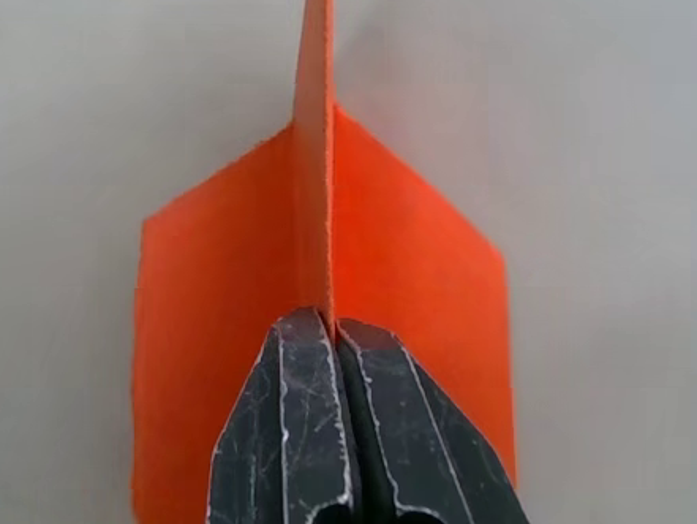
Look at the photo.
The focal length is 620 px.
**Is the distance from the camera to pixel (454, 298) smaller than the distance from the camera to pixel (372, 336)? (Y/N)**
N.

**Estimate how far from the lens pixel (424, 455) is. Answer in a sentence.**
That's 0.064 m.

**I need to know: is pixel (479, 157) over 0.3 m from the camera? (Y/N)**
N.

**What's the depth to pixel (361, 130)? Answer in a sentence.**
I'd estimate 0.148 m.

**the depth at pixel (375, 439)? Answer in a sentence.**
The depth is 0.065 m.

